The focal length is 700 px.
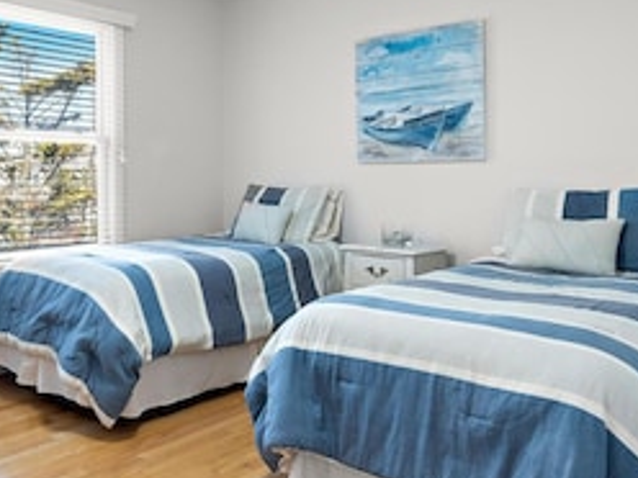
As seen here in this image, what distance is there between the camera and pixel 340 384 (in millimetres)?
2222

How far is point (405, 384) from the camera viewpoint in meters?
2.11

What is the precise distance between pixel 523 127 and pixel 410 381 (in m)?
2.21

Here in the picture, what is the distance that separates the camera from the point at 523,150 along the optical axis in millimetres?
3929

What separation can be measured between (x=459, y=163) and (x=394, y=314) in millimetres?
2055

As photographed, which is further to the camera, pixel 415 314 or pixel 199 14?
pixel 199 14

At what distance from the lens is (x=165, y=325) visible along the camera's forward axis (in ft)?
10.1

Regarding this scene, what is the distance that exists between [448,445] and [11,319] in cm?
223

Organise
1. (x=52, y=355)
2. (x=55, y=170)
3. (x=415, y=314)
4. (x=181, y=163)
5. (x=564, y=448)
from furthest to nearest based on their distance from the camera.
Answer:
1. (x=181, y=163)
2. (x=55, y=170)
3. (x=52, y=355)
4. (x=415, y=314)
5. (x=564, y=448)

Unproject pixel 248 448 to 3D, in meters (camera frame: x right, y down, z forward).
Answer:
(-0.32, 0.85, 2.94)

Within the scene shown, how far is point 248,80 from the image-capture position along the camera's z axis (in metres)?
4.91

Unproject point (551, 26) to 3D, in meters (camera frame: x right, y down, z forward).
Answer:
(1.12, -1.09, 3.81)

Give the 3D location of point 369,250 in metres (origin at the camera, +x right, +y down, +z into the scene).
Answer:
(0.23, 0.05, 3.99)

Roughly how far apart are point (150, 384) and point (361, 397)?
4.35 ft

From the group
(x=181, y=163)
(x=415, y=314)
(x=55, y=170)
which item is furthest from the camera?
(x=181, y=163)

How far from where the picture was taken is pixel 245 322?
11.5 ft

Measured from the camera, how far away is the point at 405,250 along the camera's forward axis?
3.94 m

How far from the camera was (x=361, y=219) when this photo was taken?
14.7ft

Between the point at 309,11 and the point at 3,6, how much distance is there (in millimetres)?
1988

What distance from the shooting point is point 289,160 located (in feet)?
15.6

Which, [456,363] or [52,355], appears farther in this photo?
[52,355]

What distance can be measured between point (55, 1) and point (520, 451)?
3230mm

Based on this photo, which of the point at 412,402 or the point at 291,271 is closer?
the point at 412,402
